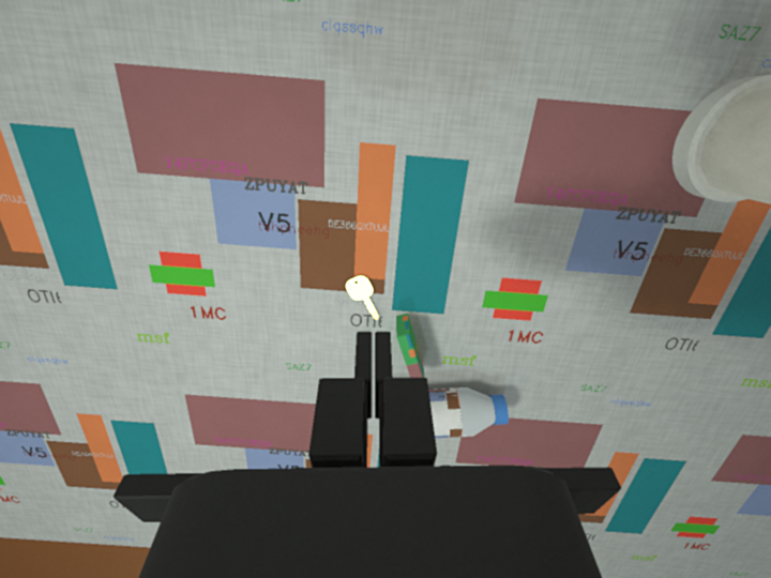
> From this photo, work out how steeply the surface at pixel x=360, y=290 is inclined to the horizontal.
0°
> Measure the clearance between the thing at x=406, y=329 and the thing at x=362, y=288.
1.8 centimeters
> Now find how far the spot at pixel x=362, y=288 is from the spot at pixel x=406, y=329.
5.8 centimeters
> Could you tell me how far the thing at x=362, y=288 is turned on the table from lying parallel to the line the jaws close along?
64°
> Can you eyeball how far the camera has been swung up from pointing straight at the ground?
25°
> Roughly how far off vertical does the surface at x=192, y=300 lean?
90°
